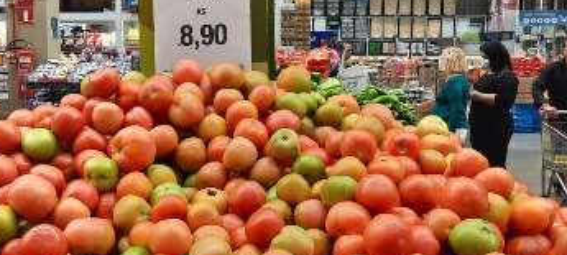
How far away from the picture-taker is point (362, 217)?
1988mm

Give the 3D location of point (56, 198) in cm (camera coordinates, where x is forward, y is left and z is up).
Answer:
(200, 56, -17)

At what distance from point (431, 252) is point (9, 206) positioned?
99 cm

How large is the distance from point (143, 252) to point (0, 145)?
2.14 ft

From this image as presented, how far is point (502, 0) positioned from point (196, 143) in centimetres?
2729

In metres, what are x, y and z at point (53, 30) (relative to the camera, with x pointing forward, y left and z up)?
(8.62, 2.41, 1.02)

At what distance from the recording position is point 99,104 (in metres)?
2.39

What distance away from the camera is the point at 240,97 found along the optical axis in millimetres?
2532

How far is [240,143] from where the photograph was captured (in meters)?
2.22

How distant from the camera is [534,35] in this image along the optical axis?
30734mm

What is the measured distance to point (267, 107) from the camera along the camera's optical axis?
2562 millimetres

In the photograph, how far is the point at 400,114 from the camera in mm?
5312

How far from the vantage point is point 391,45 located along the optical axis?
3892 cm

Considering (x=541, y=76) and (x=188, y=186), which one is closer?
(x=188, y=186)

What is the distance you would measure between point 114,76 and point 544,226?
4.28 feet

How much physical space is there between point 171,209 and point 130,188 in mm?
176

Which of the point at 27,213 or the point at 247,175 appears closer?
the point at 27,213

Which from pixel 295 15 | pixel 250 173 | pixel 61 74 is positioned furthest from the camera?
pixel 295 15

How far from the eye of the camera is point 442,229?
1.97m

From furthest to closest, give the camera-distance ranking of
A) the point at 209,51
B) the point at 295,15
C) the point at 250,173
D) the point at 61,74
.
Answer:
the point at 295,15
the point at 61,74
the point at 209,51
the point at 250,173

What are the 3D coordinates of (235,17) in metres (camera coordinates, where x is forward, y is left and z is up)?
(3.01, 0.17, 0.40)

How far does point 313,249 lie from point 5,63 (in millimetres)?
7317

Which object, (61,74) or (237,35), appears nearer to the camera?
(237,35)
